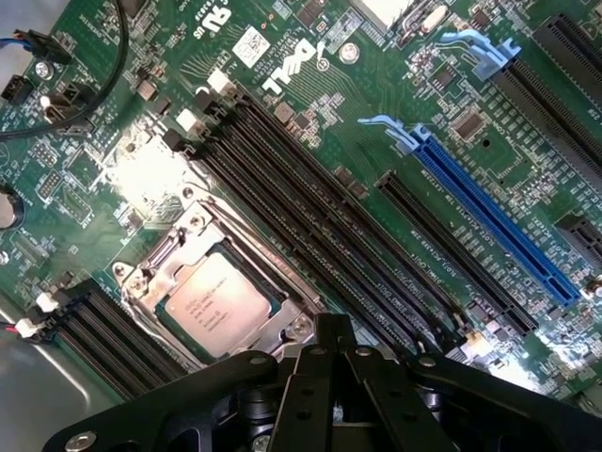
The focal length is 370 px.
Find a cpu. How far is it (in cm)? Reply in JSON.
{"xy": [216, 303], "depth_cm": 17.4}
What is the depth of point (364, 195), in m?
0.161
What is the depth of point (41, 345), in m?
0.195
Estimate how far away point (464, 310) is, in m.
0.165
